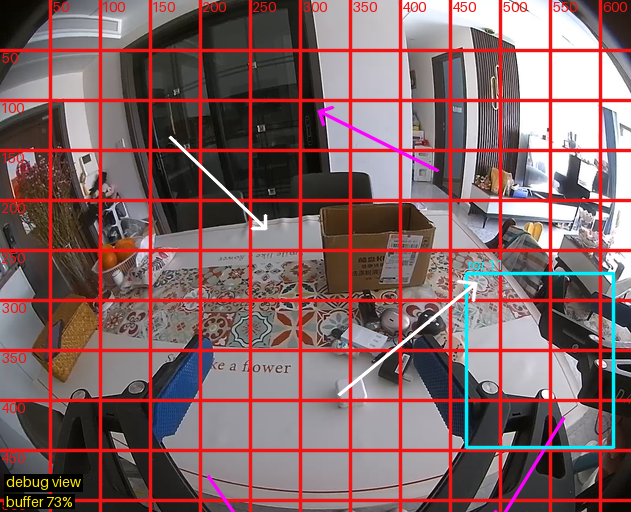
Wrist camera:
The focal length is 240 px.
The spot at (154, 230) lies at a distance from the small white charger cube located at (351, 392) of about 212.3 centimeters.
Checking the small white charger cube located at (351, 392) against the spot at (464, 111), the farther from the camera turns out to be the spot at (464, 111).
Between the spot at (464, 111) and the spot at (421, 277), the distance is 282.7 centimeters.
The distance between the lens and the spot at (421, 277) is 50.8 centimeters.
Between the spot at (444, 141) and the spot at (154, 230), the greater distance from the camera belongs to the spot at (444, 141).
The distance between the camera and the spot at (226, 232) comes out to 88.5 centimeters.
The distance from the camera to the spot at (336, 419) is 31.5 centimeters.
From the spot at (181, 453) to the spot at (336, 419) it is 26.5 centimeters.
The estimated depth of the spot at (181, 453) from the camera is 26.2 centimeters.
